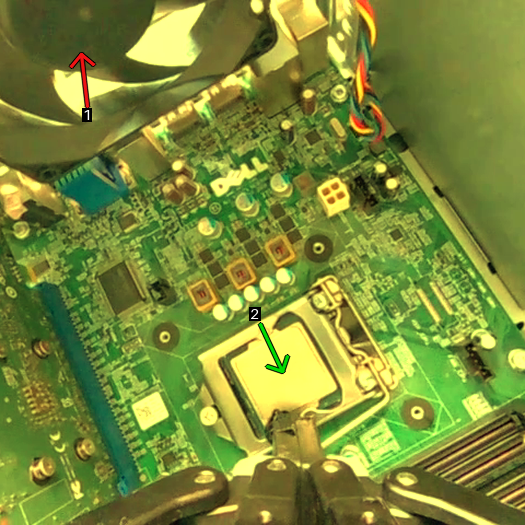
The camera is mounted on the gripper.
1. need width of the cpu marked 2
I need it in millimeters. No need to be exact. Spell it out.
Thirty-two millimetres.
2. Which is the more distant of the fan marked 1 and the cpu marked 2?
The cpu.
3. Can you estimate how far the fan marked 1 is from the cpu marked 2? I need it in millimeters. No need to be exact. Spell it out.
One hundred twenty-seven millimetres.
